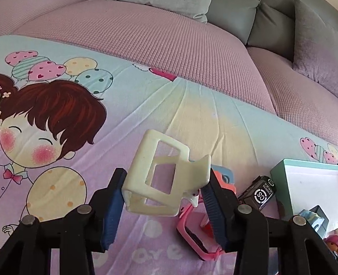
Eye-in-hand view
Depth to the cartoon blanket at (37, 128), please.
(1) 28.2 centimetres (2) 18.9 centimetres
2
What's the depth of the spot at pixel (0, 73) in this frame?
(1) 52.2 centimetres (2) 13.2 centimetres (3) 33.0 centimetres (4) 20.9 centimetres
4
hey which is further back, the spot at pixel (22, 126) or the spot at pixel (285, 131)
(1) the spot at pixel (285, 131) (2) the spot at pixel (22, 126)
1
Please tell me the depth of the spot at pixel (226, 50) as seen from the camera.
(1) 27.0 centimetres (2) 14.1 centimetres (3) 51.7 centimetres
3
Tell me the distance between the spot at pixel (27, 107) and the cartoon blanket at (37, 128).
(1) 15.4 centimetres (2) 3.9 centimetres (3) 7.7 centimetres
2
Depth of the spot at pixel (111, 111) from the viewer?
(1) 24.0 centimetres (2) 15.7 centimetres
1
